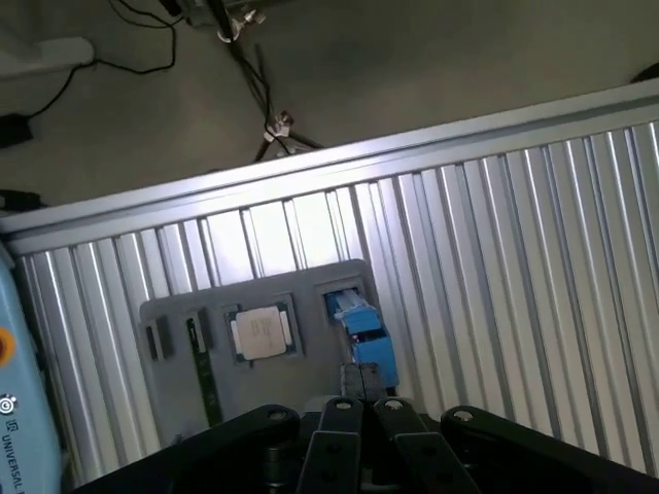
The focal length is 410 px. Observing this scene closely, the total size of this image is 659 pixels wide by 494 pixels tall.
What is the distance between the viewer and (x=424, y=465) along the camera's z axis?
0.258ft

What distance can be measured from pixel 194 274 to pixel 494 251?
0.891ft

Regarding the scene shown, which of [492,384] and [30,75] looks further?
[30,75]

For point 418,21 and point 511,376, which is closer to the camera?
point 511,376

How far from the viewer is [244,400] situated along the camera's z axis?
0.359m

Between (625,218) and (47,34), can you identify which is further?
(47,34)

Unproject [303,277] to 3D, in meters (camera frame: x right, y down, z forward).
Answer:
(-0.023, 0.023, 0.359)

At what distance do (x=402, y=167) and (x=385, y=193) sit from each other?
1.10 inches

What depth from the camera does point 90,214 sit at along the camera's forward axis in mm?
353

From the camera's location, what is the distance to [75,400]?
1.184 ft

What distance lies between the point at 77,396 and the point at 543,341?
425 mm

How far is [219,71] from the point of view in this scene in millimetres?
1171

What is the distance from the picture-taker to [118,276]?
0.359 m

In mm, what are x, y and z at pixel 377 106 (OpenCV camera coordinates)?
(139, -419, 1165)

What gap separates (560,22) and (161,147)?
1.230 metres

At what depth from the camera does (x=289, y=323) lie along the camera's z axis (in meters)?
0.346

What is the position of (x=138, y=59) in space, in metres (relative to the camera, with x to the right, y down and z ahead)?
(-0.555, -0.562, 1.169)

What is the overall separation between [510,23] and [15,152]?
148.8 centimetres

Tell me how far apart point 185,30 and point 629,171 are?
47.44 inches

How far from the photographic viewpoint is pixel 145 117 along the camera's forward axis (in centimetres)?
117.0

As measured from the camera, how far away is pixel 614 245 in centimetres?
36.9
